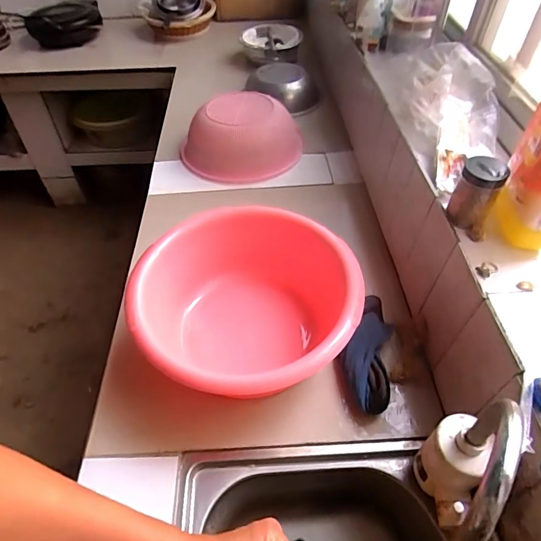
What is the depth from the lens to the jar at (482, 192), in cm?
57.6
